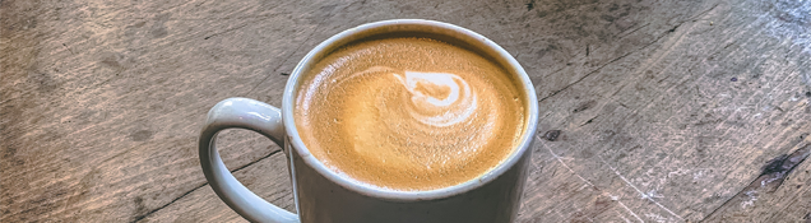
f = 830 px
| length of the mug rim seen at (397,193) | 8.5 centimetres |
| lens-to-mug rim seen at (397,193) distance | 26.1 centimetres |
